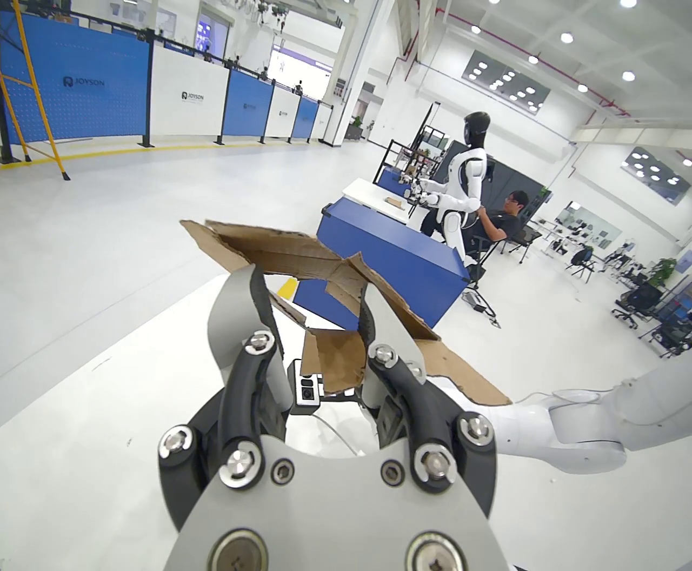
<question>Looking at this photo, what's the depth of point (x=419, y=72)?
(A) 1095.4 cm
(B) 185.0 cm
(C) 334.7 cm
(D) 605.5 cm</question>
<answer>D</answer>
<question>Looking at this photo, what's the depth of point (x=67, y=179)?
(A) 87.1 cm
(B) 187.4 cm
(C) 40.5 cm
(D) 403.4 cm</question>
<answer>B</answer>
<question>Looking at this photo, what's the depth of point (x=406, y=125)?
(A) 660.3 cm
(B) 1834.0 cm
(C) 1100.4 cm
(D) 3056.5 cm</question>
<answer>A</answer>
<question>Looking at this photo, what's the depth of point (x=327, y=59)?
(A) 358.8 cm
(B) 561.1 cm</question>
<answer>B</answer>
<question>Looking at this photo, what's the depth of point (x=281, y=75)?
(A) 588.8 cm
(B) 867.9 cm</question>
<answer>A</answer>
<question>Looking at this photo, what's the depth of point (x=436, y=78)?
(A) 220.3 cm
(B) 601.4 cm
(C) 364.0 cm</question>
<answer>B</answer>
